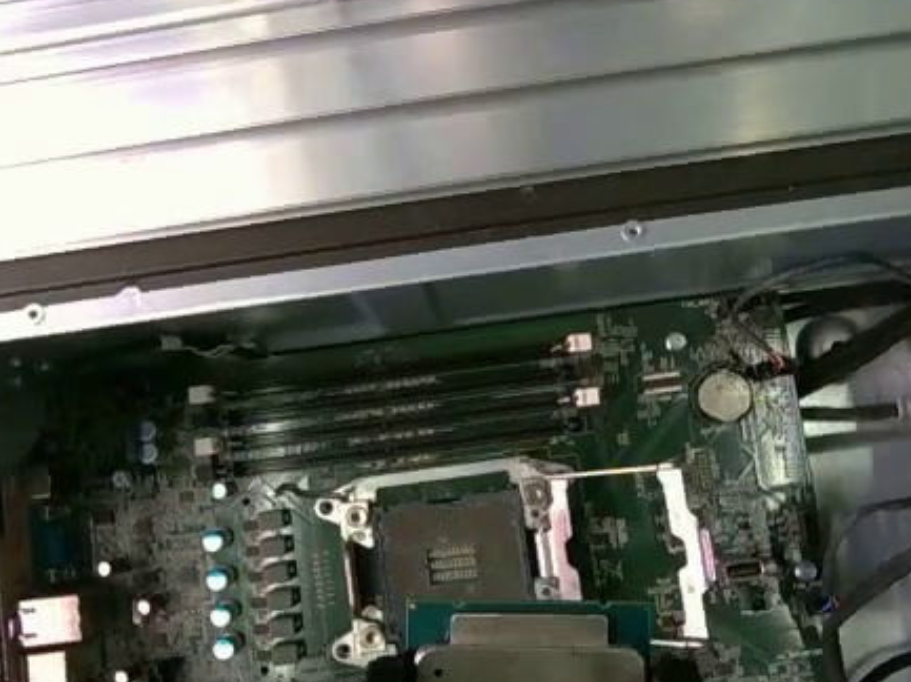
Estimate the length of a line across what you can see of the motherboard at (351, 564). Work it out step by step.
True span ≈ 30.2 cm
Endpoints: (35, 586), (816, 534)
Apparent span = √((816 - 35)² + (586 - 534)²) = 783 px
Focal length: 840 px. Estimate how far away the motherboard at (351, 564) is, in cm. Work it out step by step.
Distance from the camera = focal length · true span / apparent span = 840 · 30.2 / 783 = 32.4 cm
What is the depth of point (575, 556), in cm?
32.5
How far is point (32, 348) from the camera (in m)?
0.267
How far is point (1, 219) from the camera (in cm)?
37.5
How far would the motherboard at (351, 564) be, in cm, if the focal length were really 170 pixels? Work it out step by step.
Distance from the camera = focal length · true span / apparent span = 170 · 30.2 / 783 = 6.6 cm
